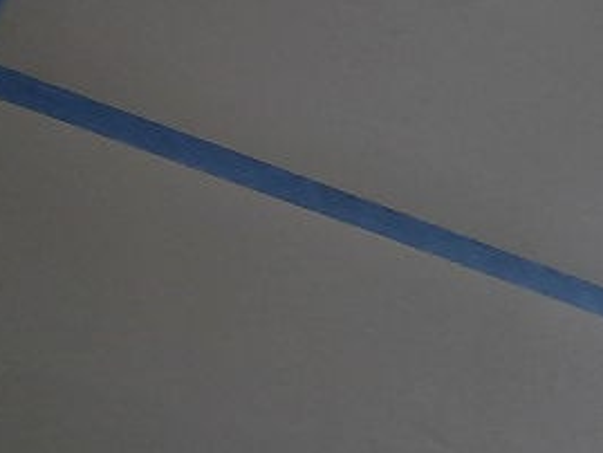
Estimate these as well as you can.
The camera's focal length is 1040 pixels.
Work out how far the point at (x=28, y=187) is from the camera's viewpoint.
It's about 31.6 cm away.

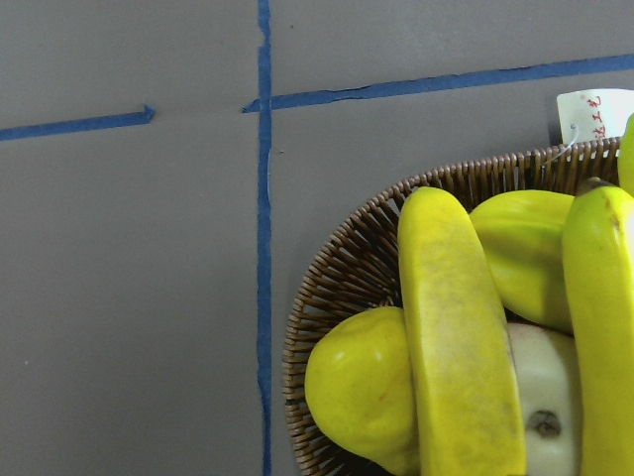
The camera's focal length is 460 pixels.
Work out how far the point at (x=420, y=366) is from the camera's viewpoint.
It's about 18.4 cm away.

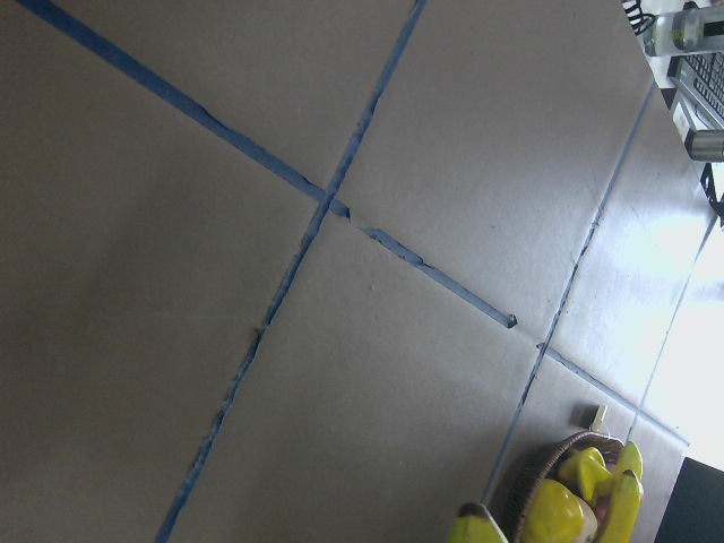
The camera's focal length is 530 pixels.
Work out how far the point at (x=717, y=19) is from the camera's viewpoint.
It's about 78.8 cm away.

